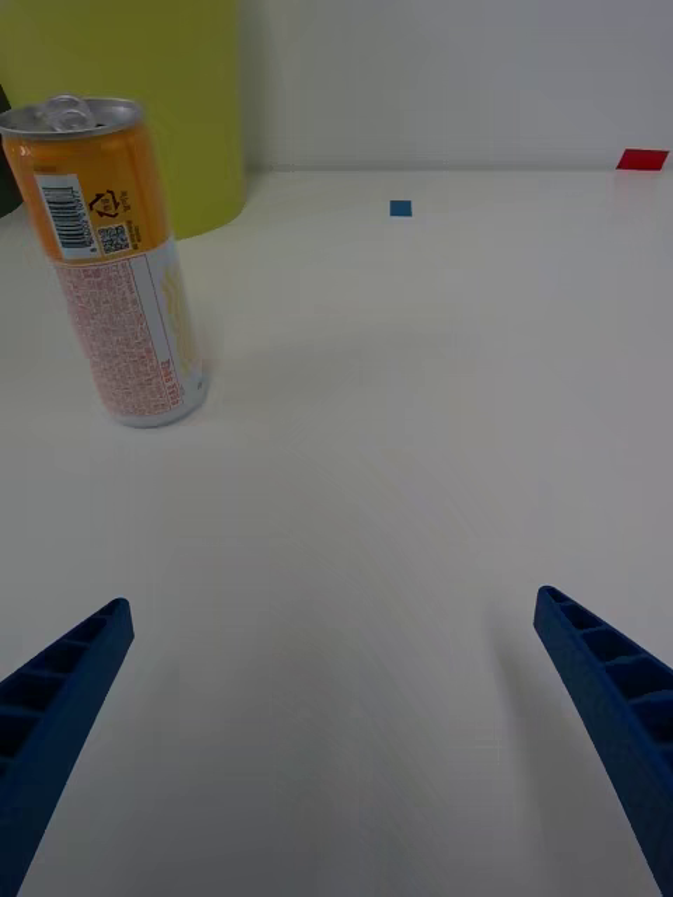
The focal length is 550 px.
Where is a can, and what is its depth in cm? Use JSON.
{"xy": [91, 188], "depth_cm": 19.1}
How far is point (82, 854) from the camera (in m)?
0.148
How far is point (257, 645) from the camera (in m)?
0.191
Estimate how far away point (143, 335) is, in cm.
23.6
